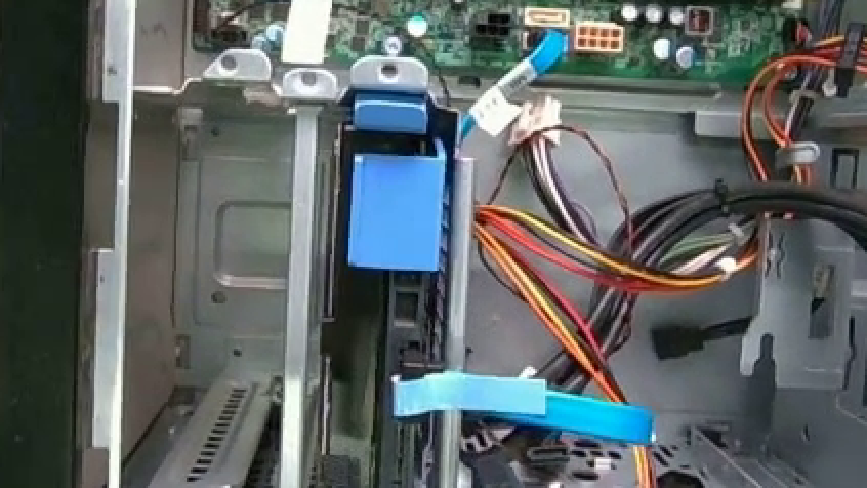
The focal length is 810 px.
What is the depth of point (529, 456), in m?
0.271
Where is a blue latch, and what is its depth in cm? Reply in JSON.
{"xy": [517, 398], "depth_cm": 17.8}
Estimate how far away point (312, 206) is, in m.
0.187
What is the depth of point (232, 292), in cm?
34.1
